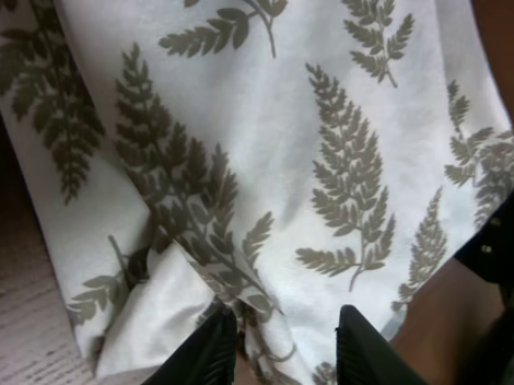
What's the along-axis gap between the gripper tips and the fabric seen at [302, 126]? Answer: 63mm.
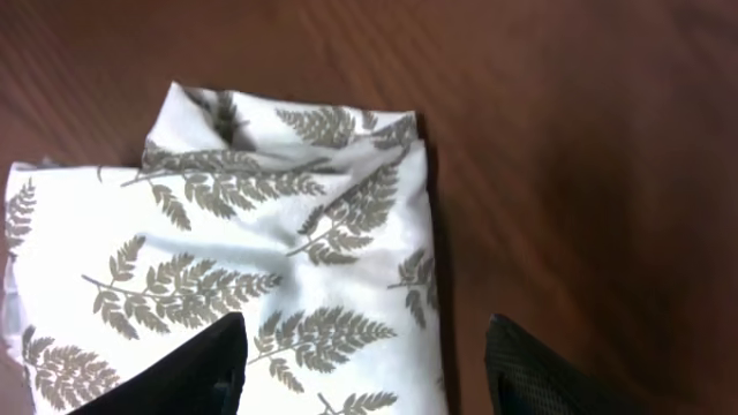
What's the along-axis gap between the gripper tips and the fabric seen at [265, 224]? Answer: 101mm.
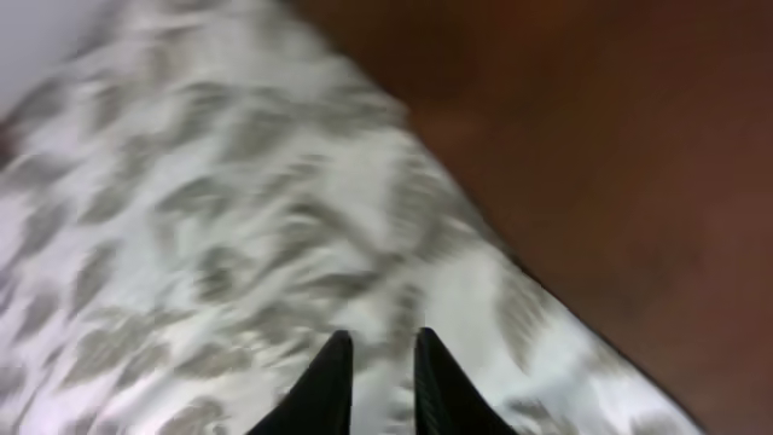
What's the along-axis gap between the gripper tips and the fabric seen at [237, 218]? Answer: 236mm.
